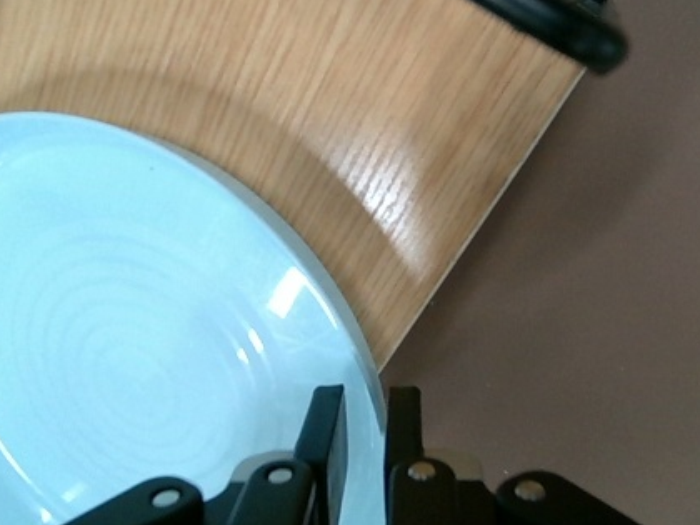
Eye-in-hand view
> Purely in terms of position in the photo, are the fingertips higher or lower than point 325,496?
higher
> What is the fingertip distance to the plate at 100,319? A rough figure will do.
4 inches
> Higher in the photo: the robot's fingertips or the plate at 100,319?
the plate at 100,319
